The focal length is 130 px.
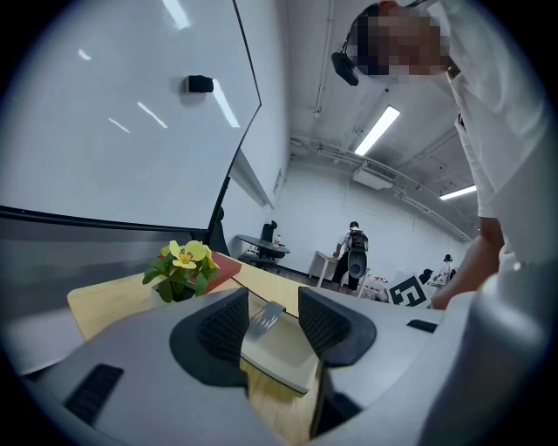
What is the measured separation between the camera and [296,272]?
327.4 centimetres

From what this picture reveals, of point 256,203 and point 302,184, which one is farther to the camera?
point 302,184

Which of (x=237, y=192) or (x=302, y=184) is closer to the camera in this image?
(x=237, y=192)

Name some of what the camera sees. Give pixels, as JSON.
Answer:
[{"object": "notebook", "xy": [282, 350]}]

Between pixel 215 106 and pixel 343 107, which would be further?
pixel 343 107

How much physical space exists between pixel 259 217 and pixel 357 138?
2.691 m

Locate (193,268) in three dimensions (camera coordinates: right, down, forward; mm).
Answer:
(-111, 63, 155)

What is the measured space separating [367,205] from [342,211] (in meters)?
0.825

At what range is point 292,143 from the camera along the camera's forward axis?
284.9cm

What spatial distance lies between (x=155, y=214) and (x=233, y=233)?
54.64 inches

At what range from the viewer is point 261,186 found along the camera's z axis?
184.2 cm

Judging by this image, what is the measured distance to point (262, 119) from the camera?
1.148 metres

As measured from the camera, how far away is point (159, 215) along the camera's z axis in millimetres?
342

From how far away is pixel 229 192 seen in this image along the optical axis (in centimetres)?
133.3

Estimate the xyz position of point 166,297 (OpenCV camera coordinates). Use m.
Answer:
(-0.171, 0.116, 0.151)

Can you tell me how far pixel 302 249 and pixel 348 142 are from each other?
107.84 inches

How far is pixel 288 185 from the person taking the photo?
3472mm

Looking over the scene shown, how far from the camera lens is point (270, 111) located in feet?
4.085
